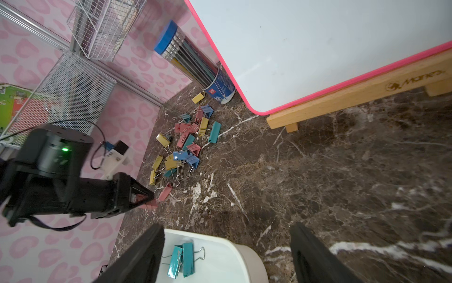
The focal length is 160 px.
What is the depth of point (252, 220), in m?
0.263
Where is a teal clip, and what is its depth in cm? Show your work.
Pixel: (217, 126)
Endpoints: (211, 142), (217, 122)
Size in pixels = sqrt((217 - 211)**2 + (142 - 122)**2) = 21 px
True size ~ 5.2 cm
Distance from the camera = focal length * true size / size in pixels = 160 * 5.2 / 21 = 39.6 cm
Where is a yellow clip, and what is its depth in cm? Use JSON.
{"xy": [200, 96], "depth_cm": 54.5}
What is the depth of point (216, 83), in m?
0.391
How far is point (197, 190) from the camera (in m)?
0.391
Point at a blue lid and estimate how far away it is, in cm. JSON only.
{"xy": [168, 32], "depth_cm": 30.4}
